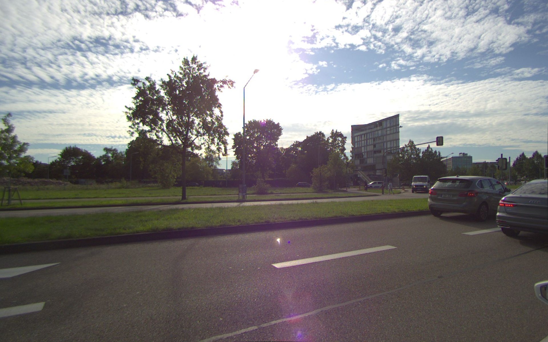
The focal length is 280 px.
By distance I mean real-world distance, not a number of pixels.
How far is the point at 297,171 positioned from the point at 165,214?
71.5 metres

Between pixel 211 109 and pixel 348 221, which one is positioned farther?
pixel 211 109

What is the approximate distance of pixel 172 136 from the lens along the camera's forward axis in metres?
22.1

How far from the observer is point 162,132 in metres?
22.5

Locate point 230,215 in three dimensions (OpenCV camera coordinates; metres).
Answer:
(-1.33, 1.20, 8.24)

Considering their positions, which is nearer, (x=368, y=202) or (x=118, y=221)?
(x=118, y=221)

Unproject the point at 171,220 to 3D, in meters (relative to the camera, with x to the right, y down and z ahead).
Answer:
(-2.80, 1.22, 7.49)

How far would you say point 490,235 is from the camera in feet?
22.7

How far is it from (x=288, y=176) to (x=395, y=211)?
65.3 m

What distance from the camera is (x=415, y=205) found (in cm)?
1221

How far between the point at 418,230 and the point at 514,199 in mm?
2239

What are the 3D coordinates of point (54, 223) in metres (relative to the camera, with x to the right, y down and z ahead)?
(-5.49, 1.21, 6.97)

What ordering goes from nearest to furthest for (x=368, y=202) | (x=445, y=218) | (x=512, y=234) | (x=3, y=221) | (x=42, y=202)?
(x=512, y=234) → (x=3, y=221) → (x=445, y=218) → (x=368, y=202) → (x=42, y=202)

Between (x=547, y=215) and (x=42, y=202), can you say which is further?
(x=42, y=202)

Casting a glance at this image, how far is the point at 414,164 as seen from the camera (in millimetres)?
77826

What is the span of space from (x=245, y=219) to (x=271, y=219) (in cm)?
75

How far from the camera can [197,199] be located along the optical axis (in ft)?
68.9

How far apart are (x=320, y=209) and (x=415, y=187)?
106 ft

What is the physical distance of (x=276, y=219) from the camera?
8.25m

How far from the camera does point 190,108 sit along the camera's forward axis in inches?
915

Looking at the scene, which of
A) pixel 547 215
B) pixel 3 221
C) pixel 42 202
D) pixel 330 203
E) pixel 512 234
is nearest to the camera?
pixel 547 215

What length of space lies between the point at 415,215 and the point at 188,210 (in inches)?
337

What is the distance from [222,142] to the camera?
22.8 metres
